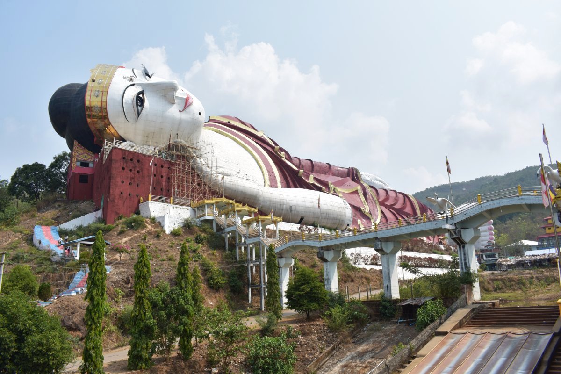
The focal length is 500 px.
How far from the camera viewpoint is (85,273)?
2586cm

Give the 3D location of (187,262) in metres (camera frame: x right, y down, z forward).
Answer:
(-3.82, 3.11, 20.52)

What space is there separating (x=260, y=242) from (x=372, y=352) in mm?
13840

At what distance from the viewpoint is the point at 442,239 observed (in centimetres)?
5725

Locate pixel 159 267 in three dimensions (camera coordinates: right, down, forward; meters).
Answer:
(-6.94, 4.63, 28.58)

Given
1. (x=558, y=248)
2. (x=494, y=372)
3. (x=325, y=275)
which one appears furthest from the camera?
(x=325, y=275)

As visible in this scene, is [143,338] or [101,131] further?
[101,131]

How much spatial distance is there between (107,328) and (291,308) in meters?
8.67

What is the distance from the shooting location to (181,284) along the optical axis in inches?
787

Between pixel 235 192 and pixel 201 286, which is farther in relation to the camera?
pixel 235 192

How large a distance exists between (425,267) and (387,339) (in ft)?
86.7

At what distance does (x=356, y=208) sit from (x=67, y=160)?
3104cm

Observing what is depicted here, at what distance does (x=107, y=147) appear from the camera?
38625mm

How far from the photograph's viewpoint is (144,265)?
19.1 meters

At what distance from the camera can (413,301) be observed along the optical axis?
21.8 m

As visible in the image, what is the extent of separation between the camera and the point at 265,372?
17859 mm

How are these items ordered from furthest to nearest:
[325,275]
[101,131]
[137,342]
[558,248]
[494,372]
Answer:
1. [101,131]
2. [325,275]
3. [137,342]
4. [558,248]
5. [494,372]

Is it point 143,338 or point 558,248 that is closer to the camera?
point 558,248

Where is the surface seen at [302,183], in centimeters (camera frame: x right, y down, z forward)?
(223, -40, 5009)

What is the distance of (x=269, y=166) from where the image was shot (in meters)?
48.2

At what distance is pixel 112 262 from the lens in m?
28.7

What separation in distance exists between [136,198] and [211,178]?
638 cm

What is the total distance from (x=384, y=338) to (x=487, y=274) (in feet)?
69.0
